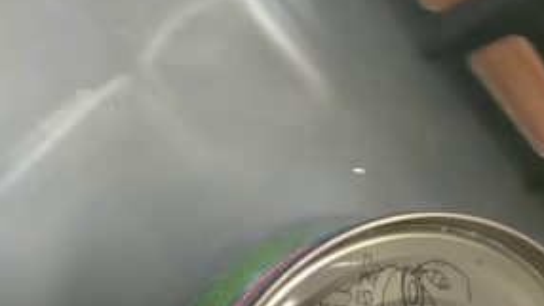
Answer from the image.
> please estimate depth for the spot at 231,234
11.7 centimeters.
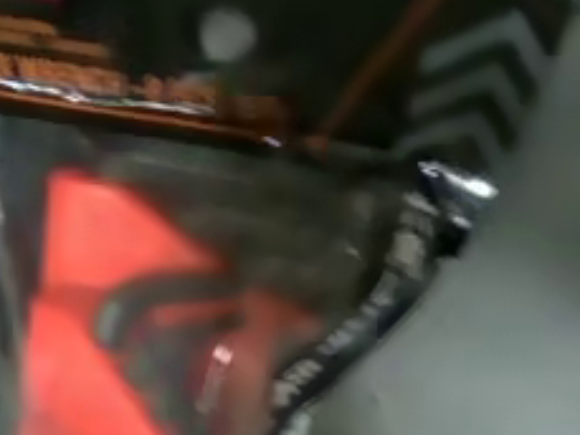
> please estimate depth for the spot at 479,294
12.7 centimeters.
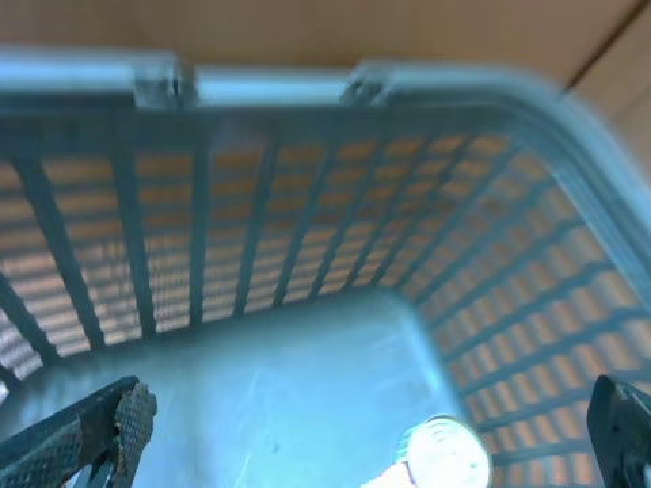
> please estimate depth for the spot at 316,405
39.0 centimeters.
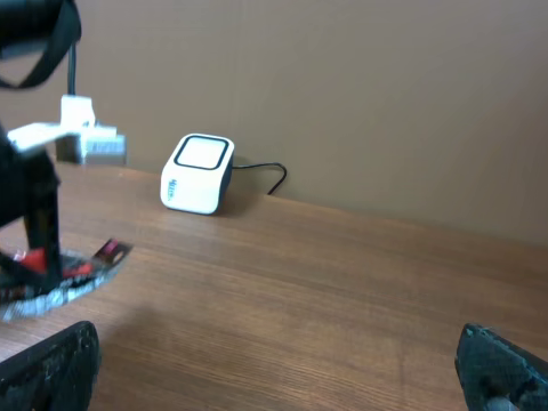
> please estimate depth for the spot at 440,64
52.8 centimeters.
